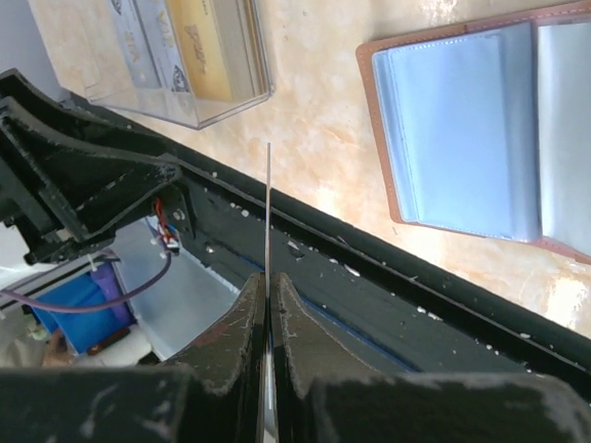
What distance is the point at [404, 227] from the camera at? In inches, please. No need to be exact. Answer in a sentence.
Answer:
Relative to the camera, the point at [404, 227] sits at a depth of 11 inches.
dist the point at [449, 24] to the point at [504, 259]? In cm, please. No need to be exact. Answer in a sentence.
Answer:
In the real scene, the point at [449, 24] and the point at [504, 259] are separated by 12 centimeters, point to point.
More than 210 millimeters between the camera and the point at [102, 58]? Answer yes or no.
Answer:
yes
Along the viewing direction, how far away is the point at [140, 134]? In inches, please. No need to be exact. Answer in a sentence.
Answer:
The point at [140, 134] is at a depth of 14 inches.
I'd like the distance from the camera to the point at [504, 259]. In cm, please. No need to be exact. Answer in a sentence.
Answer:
From the viewpoint of this photo, the point at [504, 259] is 23 centimeters away.
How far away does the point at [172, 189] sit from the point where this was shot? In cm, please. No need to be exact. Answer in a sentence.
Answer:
Looking through the camera, the point at [172, 189] is about 49 centimeters away.
